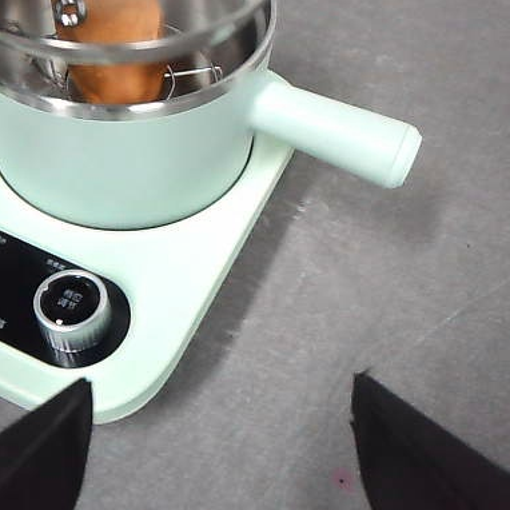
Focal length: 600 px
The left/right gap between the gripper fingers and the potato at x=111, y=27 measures 2.0 in left.
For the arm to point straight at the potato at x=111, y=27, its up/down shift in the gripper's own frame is 2.7 in up.
